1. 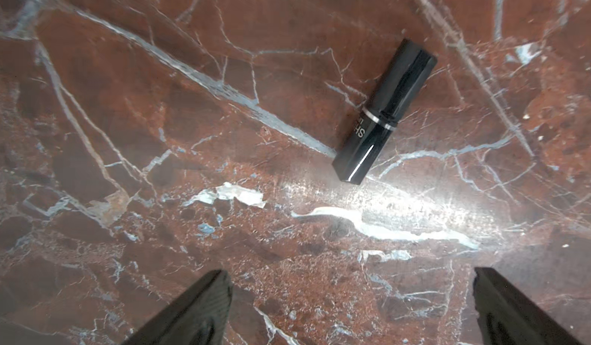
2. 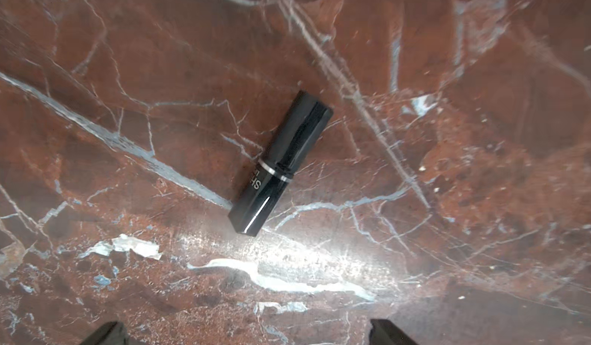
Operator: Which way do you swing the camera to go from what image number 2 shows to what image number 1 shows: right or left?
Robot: left
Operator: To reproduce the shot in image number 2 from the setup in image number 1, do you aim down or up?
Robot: up
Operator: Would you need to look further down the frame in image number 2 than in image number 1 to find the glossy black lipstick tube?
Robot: yes
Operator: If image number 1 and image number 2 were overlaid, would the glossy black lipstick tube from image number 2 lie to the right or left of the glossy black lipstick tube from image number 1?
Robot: left
